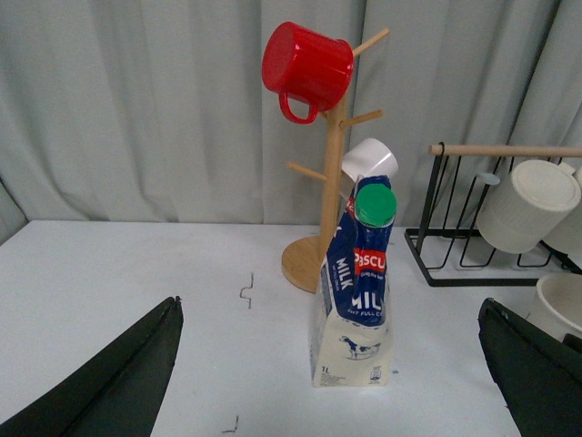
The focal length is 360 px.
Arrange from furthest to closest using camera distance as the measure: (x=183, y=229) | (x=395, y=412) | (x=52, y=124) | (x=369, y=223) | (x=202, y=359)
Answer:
(x=183, y=229)
(x=52, y=124)
(x=202, y=359)
(x=395, y=412)
(x=369, y=223)

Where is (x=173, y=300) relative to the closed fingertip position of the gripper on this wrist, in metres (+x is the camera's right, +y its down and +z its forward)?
(-0.040, -0.001, -0.006)

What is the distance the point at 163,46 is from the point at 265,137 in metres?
0.168

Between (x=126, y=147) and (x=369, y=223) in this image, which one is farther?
(x=126, y=147)

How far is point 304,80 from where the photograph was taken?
34.1cm

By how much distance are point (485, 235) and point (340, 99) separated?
271 mm

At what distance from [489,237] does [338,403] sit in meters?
0.291

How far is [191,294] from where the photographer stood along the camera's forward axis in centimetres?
47.6

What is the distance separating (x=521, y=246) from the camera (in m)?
0.455

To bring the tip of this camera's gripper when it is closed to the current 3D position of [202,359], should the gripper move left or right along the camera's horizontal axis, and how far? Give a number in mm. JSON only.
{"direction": "left", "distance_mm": 104}

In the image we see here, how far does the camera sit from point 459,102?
19.71 inches

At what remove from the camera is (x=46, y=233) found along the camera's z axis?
0.597 m

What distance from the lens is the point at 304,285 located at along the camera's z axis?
0.477 meters

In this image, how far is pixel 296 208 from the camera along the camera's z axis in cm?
59.5

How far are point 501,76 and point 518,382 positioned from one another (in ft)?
1.644

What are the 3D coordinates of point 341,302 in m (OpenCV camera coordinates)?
(0.041, 0.064, 0.296)

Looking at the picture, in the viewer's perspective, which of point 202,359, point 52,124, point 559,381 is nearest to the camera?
point 559,381

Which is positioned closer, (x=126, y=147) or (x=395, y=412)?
(x=395, y=412)

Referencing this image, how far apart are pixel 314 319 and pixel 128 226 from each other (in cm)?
39.6

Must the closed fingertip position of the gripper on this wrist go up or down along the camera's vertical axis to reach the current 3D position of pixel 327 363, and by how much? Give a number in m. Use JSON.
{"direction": "down", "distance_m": 0.107}

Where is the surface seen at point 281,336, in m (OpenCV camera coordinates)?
(-0.011, 0.129, 0.418)

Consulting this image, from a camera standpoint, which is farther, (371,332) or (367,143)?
(367,143)

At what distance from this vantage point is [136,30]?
438mm

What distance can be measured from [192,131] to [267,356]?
31.3cm

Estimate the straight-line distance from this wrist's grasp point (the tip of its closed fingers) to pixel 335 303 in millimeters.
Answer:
209

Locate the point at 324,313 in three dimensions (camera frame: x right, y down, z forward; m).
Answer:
(0.030, 0.080, 0.324)

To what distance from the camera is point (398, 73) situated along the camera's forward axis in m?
0.461
